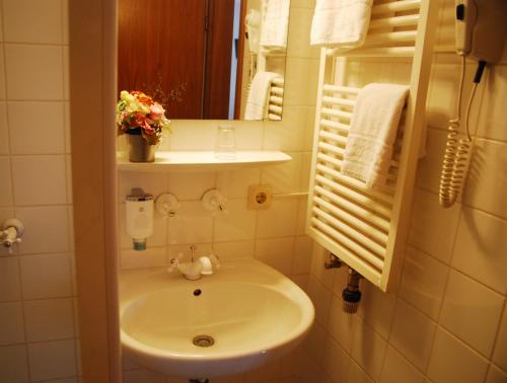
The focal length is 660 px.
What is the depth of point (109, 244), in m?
0.99
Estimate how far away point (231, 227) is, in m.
2.12
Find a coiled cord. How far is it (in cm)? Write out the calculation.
Location: (458, 147)
Edges: (446, 206), (479, 62)
Apparent size = sqrt((479 - 446)^2 + (206 - 62)^2) = 148 px
Real size ≈ 35.1 cm
Depth = focal length * real size / apparent size = 660 * 35.1 / 148 = 156.5 cm
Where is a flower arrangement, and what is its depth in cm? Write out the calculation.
Location: (141, 117)
Edges: (120, 98), (161, 134)
Apparent size = sqrt((161 - 120)^2 + (134 - 98)^2) = 55 px
Real size ≈ 15.0 cm
Depth = focal length * real size / apparent size = 660 * 15.0 / 55 = 180.0 cm
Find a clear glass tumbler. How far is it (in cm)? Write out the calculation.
Location: (225, 142)
Edges: (225, 125), (225, 159)
Apparent size = 159 - 125 = 34 px
Real size ≈ 10.4 cm
Depth = focal length * real size / apparent size = 660 * 10.4 / 34 = 201.9 cm
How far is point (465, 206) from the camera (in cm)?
159.9
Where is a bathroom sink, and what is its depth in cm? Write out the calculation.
Location: (211, 318)
Edges: (122, 324), (312, 314)
Apparent size = sqrt((312 - 122)^2 + (324 - 314)^2) = 190 px
Real size ≈ 56.8 cm
Depth = focal length * real size / apparent size = 660 * 56.8 / 190 = 197.3 cm
